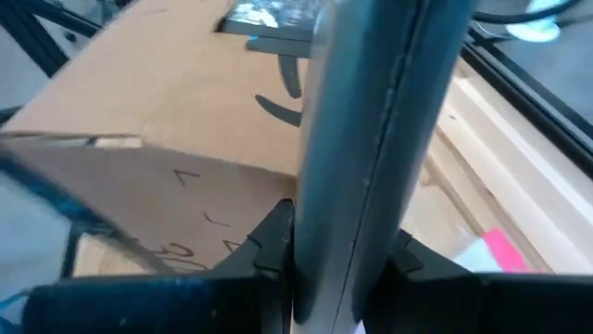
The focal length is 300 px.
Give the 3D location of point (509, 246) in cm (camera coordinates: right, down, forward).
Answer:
(26.0, 10.0, 35.8)

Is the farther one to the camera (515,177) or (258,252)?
(515,177)

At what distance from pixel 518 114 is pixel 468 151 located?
0.133 m

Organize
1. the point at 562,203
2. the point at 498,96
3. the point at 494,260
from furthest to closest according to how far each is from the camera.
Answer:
the point at 498,96 → the point at 562,203 → the point at 494,260

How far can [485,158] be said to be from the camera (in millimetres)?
452

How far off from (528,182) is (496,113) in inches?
5.49

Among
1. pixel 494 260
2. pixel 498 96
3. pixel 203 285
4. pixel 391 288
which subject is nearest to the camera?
pixel 203 285

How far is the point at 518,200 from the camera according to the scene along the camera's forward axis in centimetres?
40.6

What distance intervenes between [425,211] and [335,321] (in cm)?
37.0

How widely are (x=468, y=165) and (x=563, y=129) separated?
168 mm

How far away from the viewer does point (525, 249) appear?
36.7cm

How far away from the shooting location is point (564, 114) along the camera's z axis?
48.4 cm

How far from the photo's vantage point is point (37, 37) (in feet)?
1.420

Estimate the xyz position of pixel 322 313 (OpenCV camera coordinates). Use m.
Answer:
(0.007, 0.039, 0.078)

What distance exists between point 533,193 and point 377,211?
472 millimetres

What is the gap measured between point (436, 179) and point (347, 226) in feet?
1.384

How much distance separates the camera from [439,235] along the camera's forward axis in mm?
385

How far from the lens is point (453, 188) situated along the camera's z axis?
42.5cm

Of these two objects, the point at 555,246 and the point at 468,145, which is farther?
the point at 468,145

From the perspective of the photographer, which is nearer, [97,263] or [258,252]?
[258,252]

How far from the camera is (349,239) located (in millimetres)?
65

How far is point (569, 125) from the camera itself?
465 mm

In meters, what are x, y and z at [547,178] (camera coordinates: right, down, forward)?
(0.362, 0.021, 0.424)
